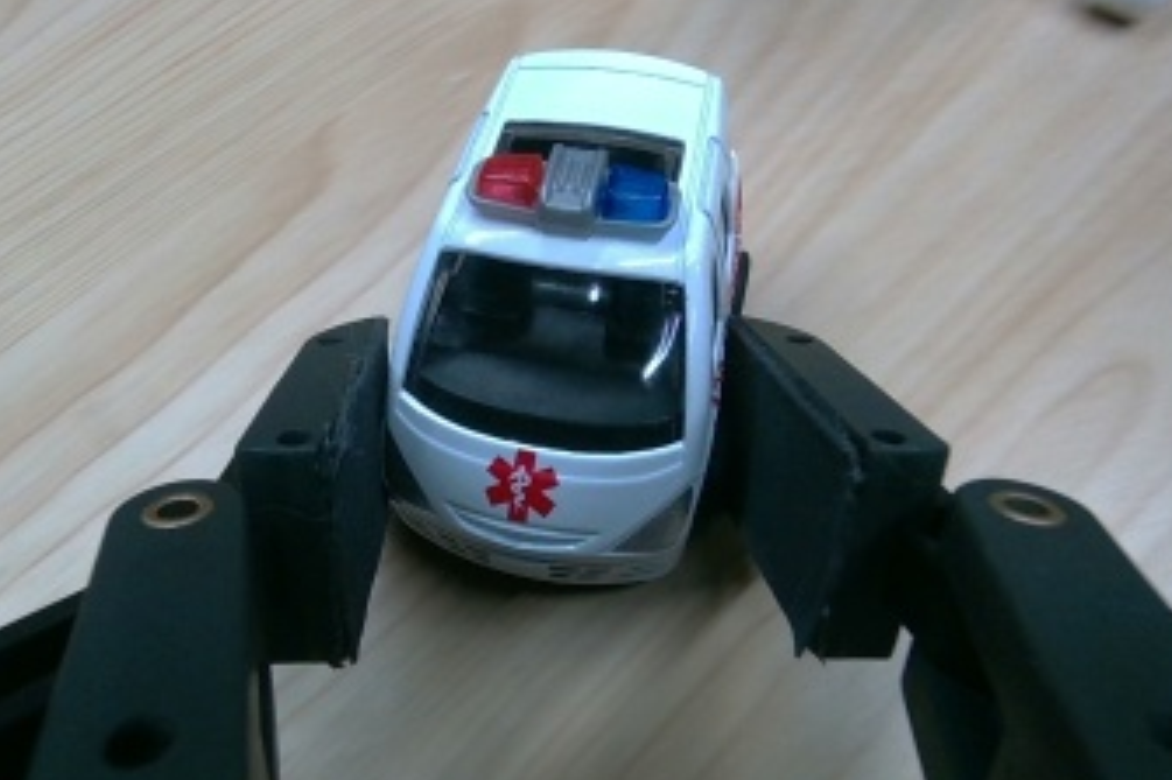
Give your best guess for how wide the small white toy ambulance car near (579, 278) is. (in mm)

37 millimetres

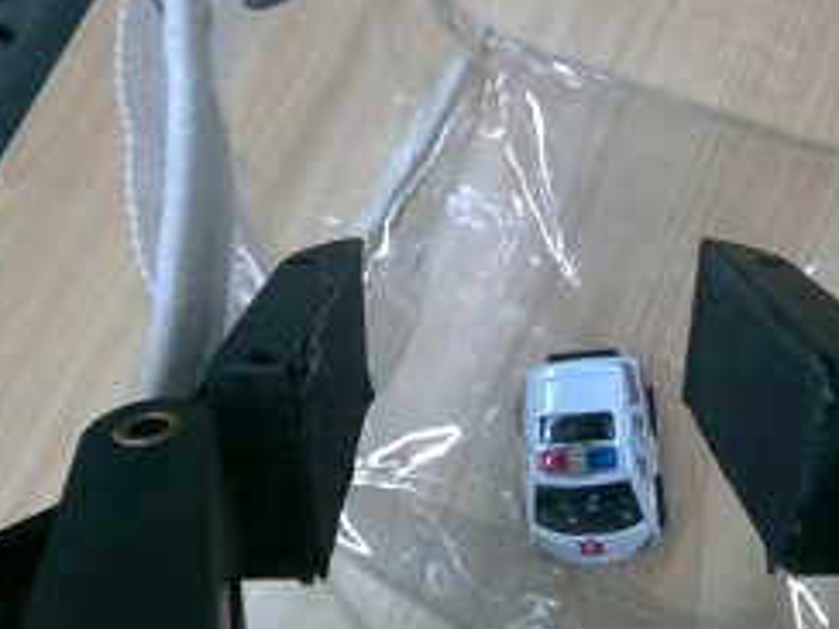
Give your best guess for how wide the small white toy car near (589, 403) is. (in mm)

39 millimetres

